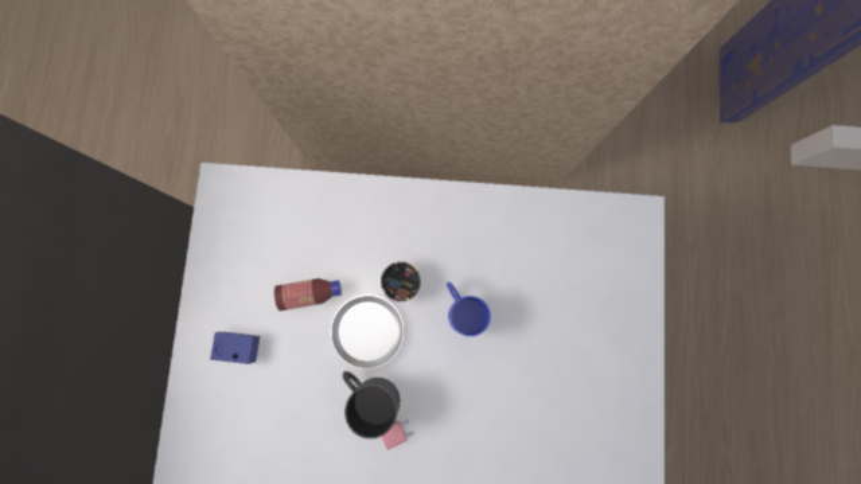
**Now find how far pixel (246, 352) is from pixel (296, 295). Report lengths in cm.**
13.6

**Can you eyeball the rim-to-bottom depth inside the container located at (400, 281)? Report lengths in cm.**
5.0

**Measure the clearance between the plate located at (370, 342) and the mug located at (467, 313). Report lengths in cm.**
8.5

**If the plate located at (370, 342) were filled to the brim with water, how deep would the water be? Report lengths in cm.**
0.9

